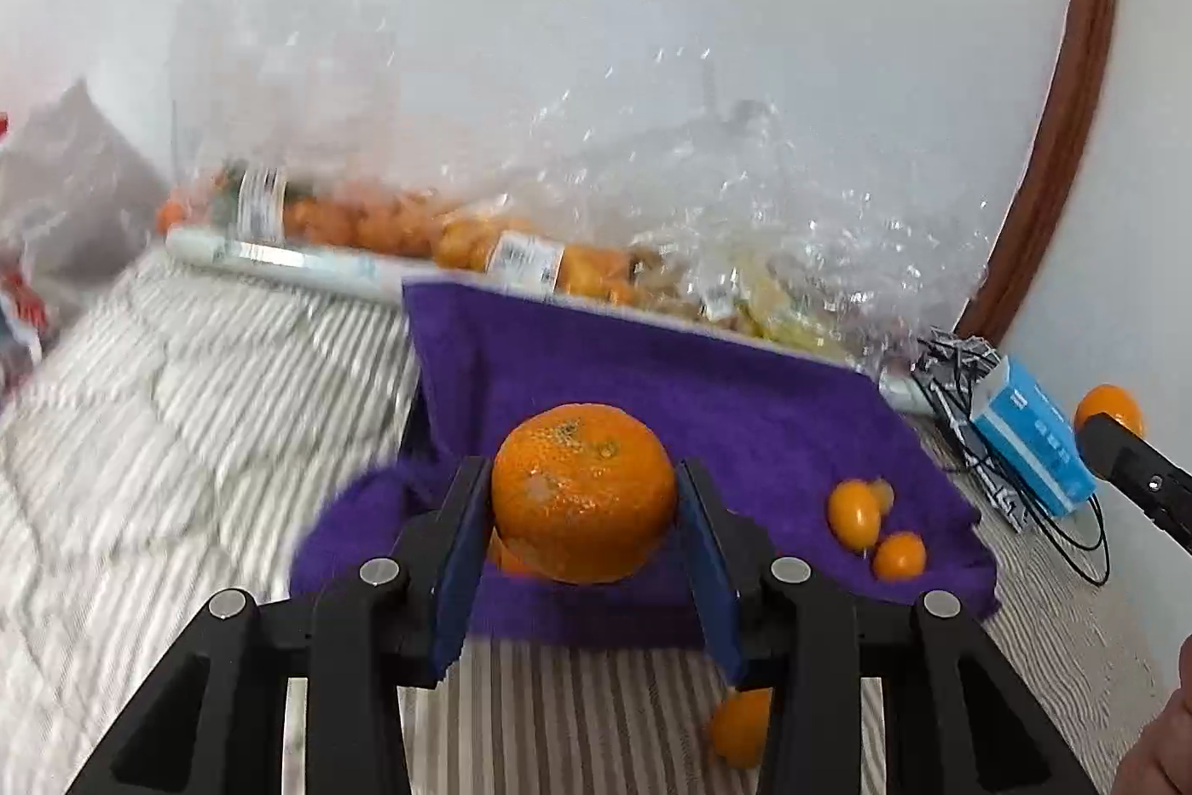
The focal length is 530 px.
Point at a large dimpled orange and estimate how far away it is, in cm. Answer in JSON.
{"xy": [584, 490], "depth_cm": 10.2}
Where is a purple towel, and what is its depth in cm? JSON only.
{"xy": [778, 428], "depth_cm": 34.4}
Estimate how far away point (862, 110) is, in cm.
46.0
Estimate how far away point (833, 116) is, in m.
0.462
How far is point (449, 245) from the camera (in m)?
0.406
